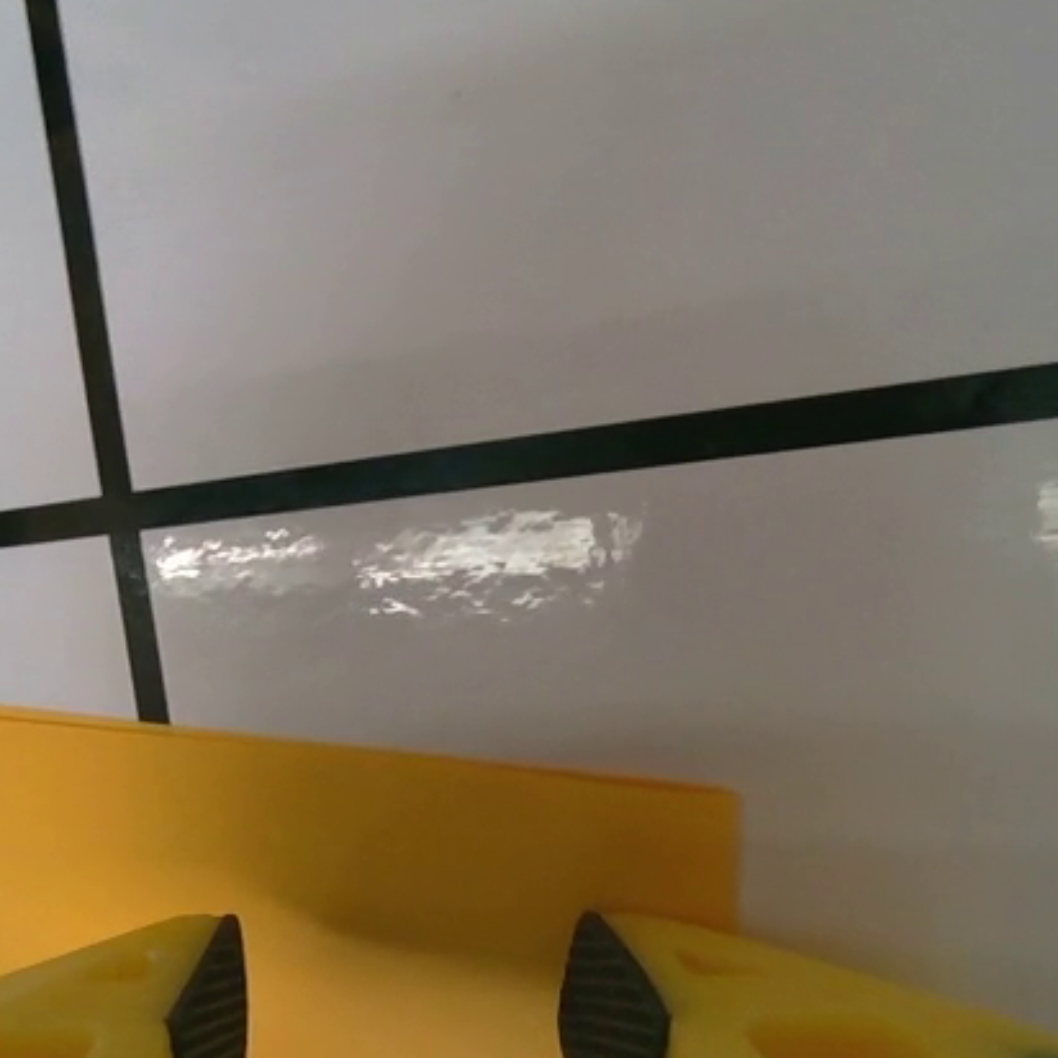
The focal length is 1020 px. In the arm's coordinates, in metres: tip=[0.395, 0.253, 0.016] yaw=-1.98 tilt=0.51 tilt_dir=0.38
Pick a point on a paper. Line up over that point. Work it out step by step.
Paper: at (319, 823)
Where the gripper would land: (433, 942)
Gap right in the picture ~ -0.012 m
Gap up in the picture ~ 0.011 m
Picture right, in the arm's axes = (cos(yaw), sin(yaw)) = (cos(-1.98), sin(-1.98)) = (-0.398, -0.917)
Picture up, in the arm's axes = (-sin(yaw), cos(yaw)) = (0.917, -0.398)
Move = gap right * picture right + gap up * picture up = -0.012 * (-0.398, -0.917) + 0.011 * (0.917, -0.398) = (0.015, 0.007) m
Goal = tip + move = (0.395, 0.253) + (0.015, 0.007) = (0.410, 0.260) m
Length of the move = sqrt(0.015**2 + 0.007**2) = 0.017 m
Already lined up (within 0.02 m)? 0.017 < 0.02, so yes
